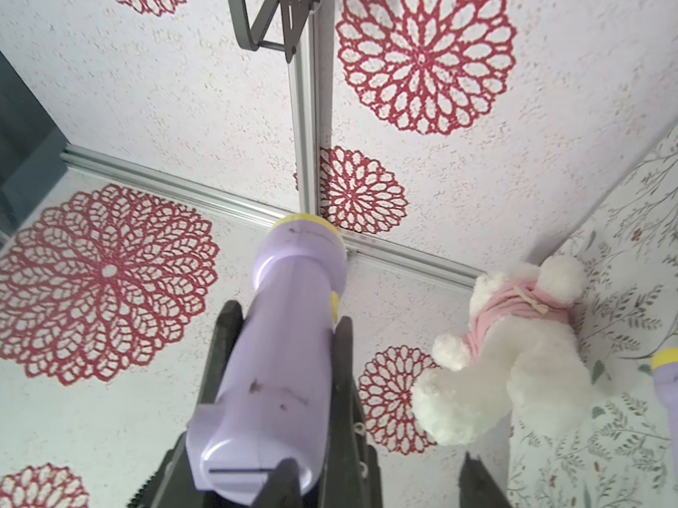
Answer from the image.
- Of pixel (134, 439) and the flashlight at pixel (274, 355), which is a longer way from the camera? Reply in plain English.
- pixel (134, 439)
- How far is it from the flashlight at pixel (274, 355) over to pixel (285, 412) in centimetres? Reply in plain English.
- approx 1.9 centimeters
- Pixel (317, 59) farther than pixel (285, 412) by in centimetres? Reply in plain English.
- Pixel (317, 59) is 37.5 centimeters farther back.
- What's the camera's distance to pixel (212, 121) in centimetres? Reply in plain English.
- Looks like 65.1 centimeters.
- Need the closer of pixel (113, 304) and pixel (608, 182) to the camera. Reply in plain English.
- Pixel (608, 182) is nearer the lens.
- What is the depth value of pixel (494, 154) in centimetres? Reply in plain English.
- Close to 51.6 centimeters.
